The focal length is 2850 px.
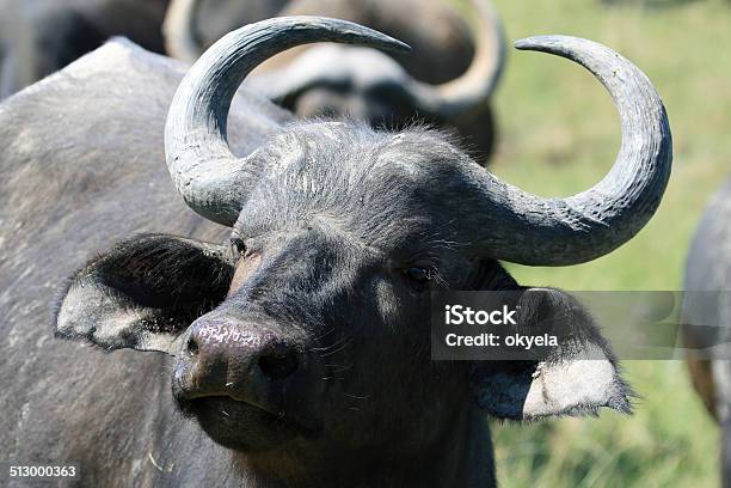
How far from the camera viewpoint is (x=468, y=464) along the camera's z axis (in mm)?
9766

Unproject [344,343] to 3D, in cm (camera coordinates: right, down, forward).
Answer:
(-6, 29, 817)

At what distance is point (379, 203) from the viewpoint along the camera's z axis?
8.52 metres

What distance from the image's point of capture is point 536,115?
36.1 m

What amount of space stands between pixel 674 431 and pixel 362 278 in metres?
10.0

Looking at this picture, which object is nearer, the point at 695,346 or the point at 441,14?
the point at 695,346

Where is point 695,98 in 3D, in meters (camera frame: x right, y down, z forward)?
(4.27, -1.88, 36.81)

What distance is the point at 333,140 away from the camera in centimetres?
897

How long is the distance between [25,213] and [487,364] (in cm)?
304

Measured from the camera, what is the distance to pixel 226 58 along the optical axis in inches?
363

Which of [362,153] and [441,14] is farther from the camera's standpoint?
[441,14]

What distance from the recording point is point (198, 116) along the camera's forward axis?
366 inches

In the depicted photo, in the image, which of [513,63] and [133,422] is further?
[513,63]

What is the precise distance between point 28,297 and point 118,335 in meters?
1.75

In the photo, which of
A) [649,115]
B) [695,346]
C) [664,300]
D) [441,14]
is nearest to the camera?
[649,115]

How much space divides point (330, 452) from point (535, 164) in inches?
944

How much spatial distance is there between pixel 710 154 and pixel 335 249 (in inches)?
984

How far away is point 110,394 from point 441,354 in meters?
1.77

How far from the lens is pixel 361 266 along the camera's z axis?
8.31 metres

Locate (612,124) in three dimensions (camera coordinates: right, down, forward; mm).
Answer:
(3036, -1463, 35031)

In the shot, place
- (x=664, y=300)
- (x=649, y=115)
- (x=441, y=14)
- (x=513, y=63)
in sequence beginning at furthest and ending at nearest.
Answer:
(x=513, y=63)
(x=441, y=14)
(x=664, y=300)
(x=649, y=115)

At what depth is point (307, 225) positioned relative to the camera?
8.33m

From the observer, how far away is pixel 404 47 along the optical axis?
29.9 ft
